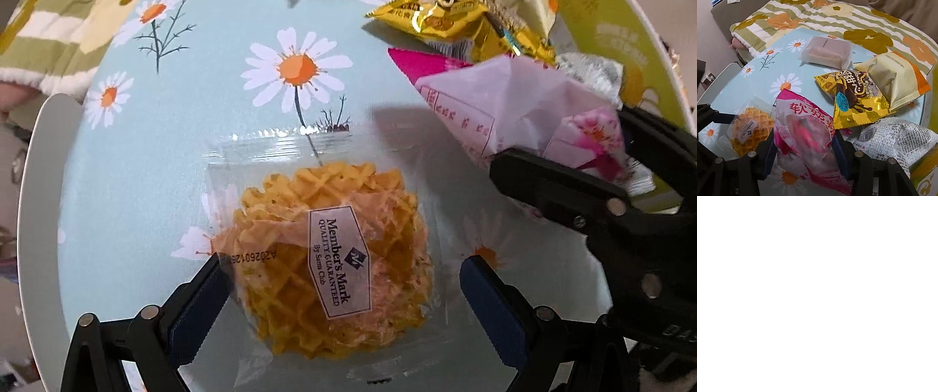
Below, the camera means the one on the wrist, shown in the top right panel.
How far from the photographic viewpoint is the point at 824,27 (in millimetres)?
637

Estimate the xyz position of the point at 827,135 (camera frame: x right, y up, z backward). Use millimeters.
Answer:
(9, -32, -98)

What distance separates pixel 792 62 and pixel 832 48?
0.300 ft

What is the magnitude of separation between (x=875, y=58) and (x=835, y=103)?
0.109 metres

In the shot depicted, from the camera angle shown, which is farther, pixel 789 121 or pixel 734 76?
pixel 734 76

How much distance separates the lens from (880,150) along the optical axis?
8.5 centimetres

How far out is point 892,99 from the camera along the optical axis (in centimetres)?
12.9

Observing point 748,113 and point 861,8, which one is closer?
point 748,113

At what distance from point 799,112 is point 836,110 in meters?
0.047

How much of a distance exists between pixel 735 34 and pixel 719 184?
943mm

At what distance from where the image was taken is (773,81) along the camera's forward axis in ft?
0.728

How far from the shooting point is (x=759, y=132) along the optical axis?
0.147 meters

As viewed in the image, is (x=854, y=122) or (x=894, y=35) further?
(x=894, y=35)

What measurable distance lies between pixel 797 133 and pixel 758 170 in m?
0.042

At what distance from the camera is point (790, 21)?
0.710 m

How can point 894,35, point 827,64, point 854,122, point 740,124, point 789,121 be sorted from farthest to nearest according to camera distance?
1. point 894,35
2. point 827,64
3. point 740,124
4. point 854,122
5. point 789,121

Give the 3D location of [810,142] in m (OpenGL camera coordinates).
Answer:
(-0.005, -0.034, -0.086)

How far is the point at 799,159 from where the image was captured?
8.5 cm

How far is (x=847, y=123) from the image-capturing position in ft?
0.414

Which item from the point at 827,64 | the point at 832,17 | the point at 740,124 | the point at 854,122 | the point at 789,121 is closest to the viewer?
the point at 789,121

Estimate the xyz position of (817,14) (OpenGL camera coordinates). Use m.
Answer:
(0.017, 0.652, -0.762)

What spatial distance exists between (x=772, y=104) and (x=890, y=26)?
946 mm

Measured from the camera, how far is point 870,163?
64mm
